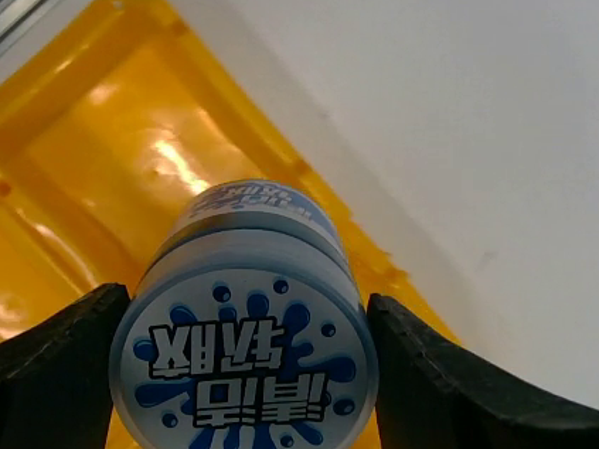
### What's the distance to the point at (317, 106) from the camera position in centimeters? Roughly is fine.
35 centimeters or so.

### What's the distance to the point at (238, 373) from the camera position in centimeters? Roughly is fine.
12 centimeters or so.

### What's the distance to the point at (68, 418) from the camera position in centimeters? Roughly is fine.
10 centimeters or so.

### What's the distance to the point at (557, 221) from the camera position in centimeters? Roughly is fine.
38 centimeters or so.

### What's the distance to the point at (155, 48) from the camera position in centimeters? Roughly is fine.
32 centimeters or so.

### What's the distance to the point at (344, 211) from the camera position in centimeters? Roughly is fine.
28 centimeters or so.

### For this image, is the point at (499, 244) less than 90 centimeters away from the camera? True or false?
true

